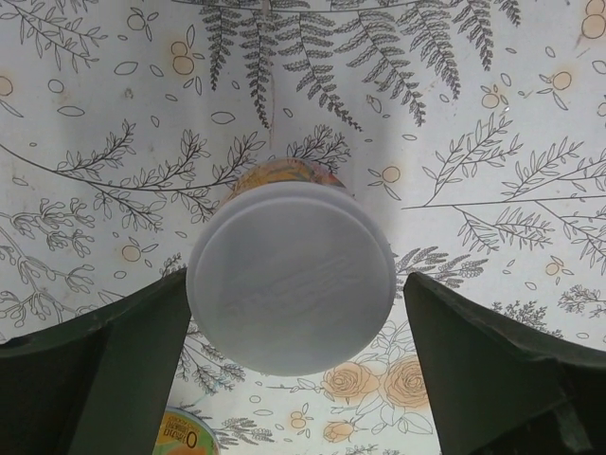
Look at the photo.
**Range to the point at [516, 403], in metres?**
Depth: 0.072 m.

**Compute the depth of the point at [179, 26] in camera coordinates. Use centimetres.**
About 15.3 cm from the camera.

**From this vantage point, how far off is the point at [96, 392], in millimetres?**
It's 80 mm away.

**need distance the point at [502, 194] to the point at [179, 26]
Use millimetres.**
Somewhere around 170 mm.

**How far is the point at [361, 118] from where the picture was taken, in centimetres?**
16.9 cm, roughly.

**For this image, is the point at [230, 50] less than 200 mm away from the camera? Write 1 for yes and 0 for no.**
1

